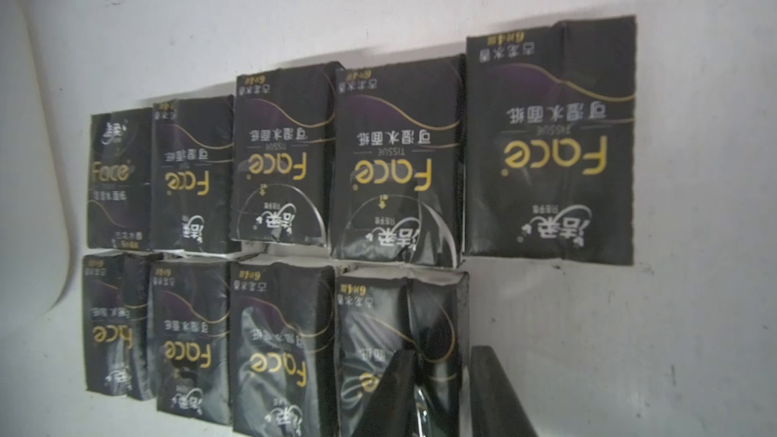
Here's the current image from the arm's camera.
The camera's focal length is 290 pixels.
Check whether the end effector's approach axis comes within 2 inches of the packet at <550, 79>.
A: No
B: Yes
Answer: A
Guess how far the packet at <550, 79> is from the lens.
A: 2.9 inches
B: 6.2 inches
Answer: A
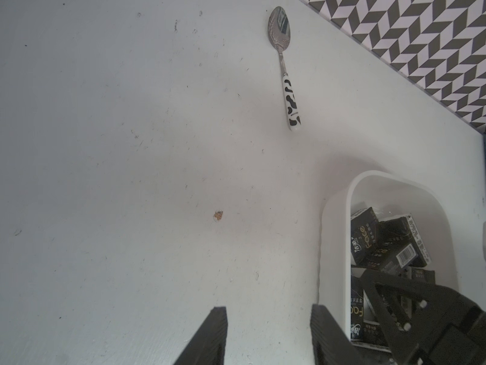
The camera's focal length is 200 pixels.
Guess how far the black-and-white handle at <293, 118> is from the lens.
A: 2.6 inches
B: 6.9 inches
C: 4.2 inches
D: 11.4 inches
Answer: D
